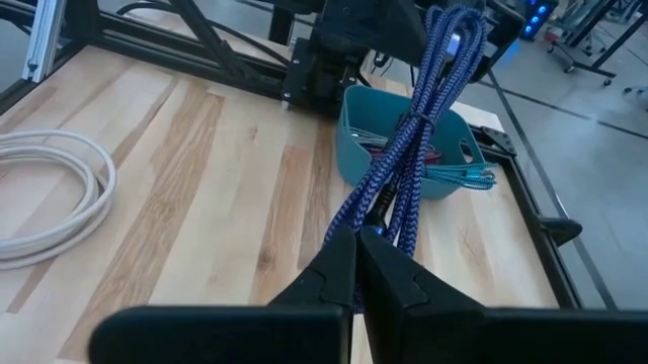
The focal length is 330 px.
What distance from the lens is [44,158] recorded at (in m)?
0.35

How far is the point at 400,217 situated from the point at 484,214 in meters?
0.44

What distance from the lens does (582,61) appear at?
168.12 inches

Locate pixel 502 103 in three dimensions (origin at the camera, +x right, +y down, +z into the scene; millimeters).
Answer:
(1654, -763, 3043)

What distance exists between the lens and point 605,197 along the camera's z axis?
2.51 metres

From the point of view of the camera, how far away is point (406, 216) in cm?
12.1

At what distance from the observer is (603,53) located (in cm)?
432.1

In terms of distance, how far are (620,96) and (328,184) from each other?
206.58 inches

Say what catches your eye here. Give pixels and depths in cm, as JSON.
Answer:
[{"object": "braid", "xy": [408, 207], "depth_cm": 12.2}]

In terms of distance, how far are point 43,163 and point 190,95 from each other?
201 mm

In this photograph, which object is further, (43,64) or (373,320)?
(43,64)

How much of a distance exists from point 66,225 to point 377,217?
0.29 meters

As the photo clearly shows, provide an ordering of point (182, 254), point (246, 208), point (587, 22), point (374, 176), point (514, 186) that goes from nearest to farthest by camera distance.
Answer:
point (374, 176) → point (182, 254) → point (246, 208) → point (514, 186) → point (587, 22)

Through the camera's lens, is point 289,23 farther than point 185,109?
Yes

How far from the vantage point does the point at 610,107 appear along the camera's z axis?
12.243ft

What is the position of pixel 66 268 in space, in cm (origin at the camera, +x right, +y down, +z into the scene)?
(-23.0, 7.4, 29.0)

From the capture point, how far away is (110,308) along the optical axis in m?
0.28

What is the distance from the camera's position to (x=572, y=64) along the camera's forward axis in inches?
164.29
